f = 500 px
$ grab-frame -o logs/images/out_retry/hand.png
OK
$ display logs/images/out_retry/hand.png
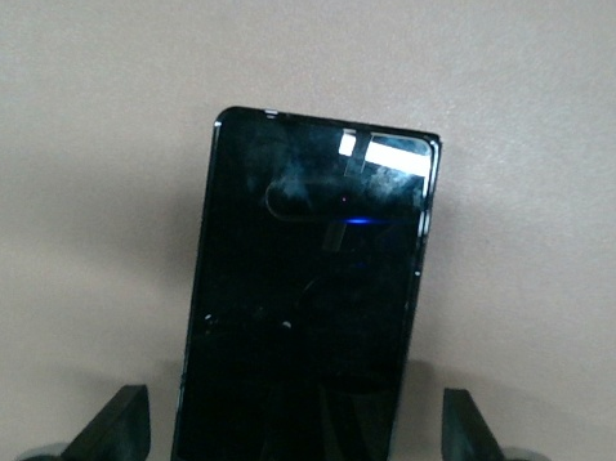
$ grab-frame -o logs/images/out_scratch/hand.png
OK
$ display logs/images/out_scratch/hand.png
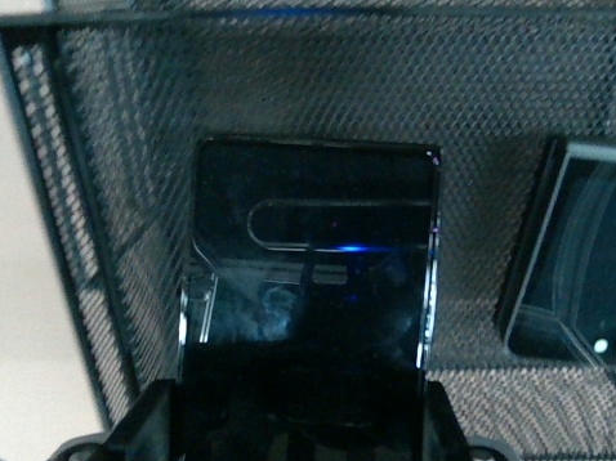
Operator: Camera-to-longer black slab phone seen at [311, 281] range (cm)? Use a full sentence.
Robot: The longer black slab phone seen at [311, 281] is at a depth of 13 cm.
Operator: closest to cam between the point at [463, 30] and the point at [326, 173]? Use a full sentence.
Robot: Of the point at [463, 30] and the point at [326, 173], the one in front from the camera's view is the point at [326, 173].
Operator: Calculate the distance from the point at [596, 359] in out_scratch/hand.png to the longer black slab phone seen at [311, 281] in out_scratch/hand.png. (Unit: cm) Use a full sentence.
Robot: A straight line from the point at [596, 359] in out_scratch/hand.png to the longer black slab phone seen at [311, 281] in out_scratch/hand.png would be 12 cm long.
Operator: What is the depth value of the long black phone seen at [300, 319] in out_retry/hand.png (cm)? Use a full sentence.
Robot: Along the camera's viewing axis, the long black phone seen at [300, 319] in out_retry/hand.png is 15 cm out.
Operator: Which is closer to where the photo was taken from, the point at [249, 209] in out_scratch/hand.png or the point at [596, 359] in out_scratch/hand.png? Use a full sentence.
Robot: For the point at [249, 209] in out_scratch/hand.png versus the point at [596, 359] in out_scratch/hand.png, closer to the camera is the point at [249, 209] in out_scratch/hand.png.
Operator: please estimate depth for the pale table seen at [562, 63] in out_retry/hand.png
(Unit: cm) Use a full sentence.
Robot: The camera is separated from the pale table seen at [562, 63] in out_retry/hand.png by 15 cm.
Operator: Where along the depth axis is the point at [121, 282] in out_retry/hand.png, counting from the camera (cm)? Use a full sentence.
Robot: The z-distance from the camera to the point at [121, 282] in out_retry/hand.png is 18 cm.
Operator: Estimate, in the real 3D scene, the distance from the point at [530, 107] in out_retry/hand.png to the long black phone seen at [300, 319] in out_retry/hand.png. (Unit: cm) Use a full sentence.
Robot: Going straight from the point at [530, 107] in out_retry/hand.png to the long black phone seen at [300, 319] in out_retry/hand.png covers 10 cm.
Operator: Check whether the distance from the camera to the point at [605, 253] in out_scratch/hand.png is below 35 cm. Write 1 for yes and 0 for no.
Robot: 1
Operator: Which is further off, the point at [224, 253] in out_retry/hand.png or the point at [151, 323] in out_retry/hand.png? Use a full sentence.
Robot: Comparing the point at [151, 323] in out_retry/hand.png and the point at [224, 253] in out_retry/hand.png, the more distant object is the point at [151, 323] in out_retry/hand.png.
